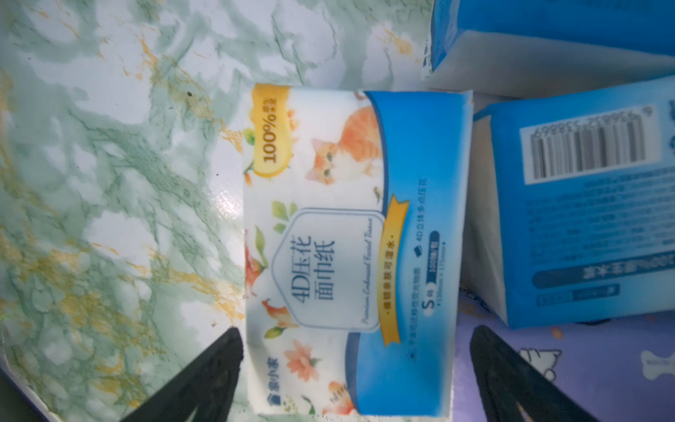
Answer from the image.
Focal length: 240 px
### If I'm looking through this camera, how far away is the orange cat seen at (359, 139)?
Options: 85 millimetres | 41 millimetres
85 millimetres

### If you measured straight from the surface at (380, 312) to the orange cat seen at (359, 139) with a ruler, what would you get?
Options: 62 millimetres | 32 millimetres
62 millimetres

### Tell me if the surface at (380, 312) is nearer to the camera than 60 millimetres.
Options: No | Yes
No

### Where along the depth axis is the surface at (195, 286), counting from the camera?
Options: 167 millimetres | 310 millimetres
167 millimetres

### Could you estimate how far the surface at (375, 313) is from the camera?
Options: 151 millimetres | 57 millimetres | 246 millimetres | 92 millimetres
92 millimetres

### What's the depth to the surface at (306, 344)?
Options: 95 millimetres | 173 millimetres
95 millimetres

